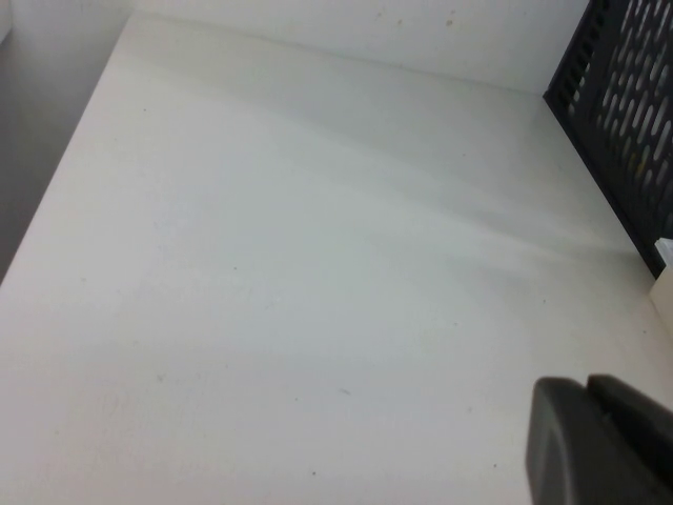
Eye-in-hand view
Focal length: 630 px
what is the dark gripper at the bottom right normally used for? grasping and picking things up
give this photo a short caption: a mostly bare white surface
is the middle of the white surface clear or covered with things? it's clear, with just a few small specks and marks on it.
Is the spot at pixel (205, 311) less than 6 inches away from where the picture was taken? Format: JSON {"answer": false}
